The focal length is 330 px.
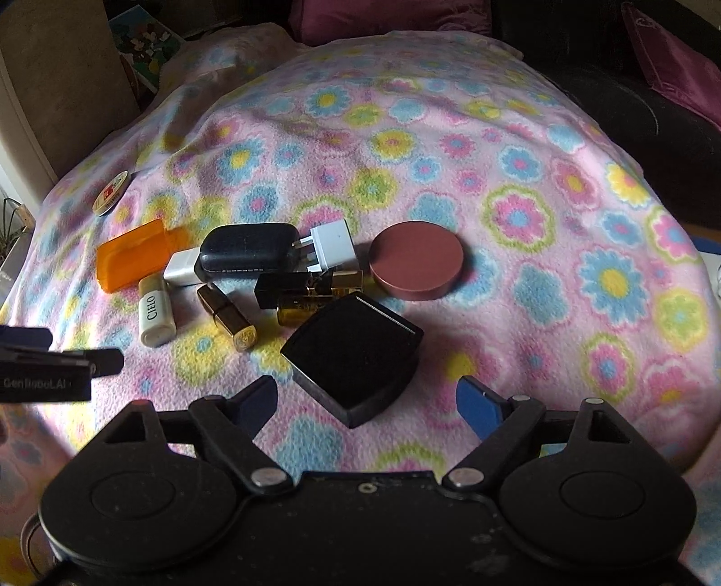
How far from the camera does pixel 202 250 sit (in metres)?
0.250

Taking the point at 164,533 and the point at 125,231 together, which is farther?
the point at 125,231

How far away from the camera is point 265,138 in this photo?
13.37 inches

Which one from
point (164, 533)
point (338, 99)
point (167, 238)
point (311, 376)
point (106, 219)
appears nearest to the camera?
point (164, 533)

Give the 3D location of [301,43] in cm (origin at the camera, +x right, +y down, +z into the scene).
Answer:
(-20.3, -76.2, 78.0)

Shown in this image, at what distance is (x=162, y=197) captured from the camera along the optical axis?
0.320 m

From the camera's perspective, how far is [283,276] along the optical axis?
0.785 feet

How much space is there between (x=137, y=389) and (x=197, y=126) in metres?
0.419

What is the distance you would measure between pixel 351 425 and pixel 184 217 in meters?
0.285

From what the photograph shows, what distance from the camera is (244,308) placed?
0.242 metres

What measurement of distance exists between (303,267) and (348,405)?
131 mm

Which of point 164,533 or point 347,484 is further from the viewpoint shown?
point 347,484

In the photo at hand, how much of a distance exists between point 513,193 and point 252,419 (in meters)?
0.283

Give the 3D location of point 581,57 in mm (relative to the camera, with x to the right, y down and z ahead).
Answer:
(762, -865, 788)

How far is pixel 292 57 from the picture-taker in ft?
2.312

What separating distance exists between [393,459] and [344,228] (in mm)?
161

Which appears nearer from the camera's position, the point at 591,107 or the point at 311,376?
the point at 311,376

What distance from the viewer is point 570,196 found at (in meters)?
0.275

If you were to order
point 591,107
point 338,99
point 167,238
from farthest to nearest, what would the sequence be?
point 591,107 > point 338,99 > point 167,238

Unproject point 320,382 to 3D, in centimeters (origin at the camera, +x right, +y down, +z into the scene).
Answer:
(-2.4, 4.2, 16.2)

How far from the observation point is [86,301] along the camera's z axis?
0.837ft

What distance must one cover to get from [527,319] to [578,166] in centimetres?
21.7

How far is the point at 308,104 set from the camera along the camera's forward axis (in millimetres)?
392
